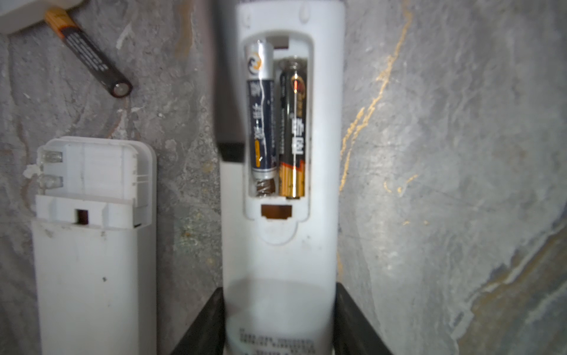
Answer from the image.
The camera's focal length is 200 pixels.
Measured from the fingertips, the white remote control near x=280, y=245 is 0.034 m away.
